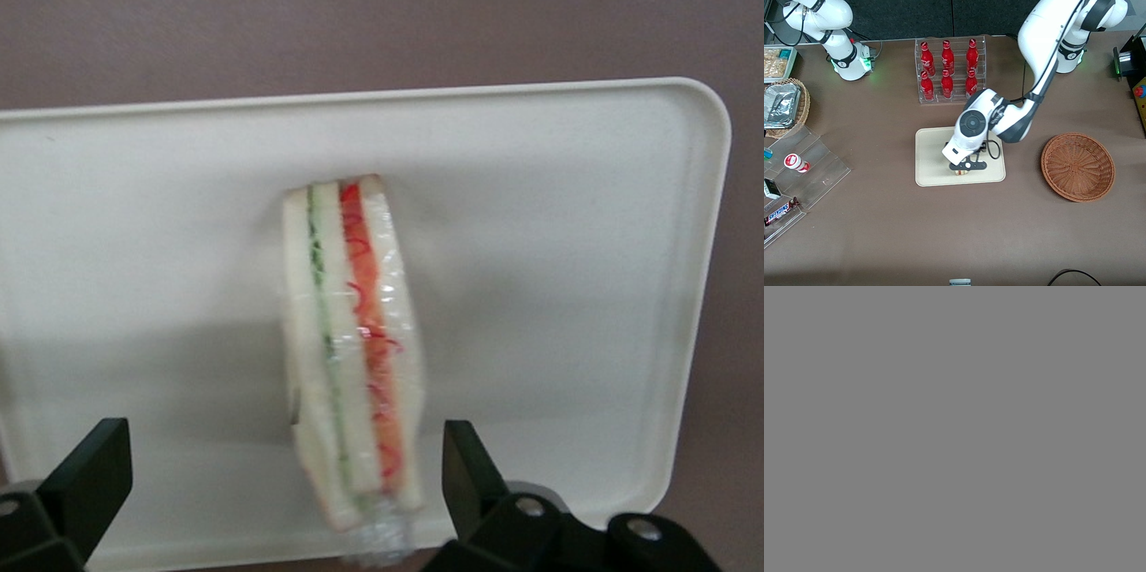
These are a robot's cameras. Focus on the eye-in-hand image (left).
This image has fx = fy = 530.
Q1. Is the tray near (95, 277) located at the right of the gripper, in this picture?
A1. no

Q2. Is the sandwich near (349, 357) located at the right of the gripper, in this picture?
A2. yes

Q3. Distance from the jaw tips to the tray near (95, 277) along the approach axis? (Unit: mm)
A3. Something like 107 mm.

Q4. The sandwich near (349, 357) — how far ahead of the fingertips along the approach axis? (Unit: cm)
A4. Looks like 4.0 cm.

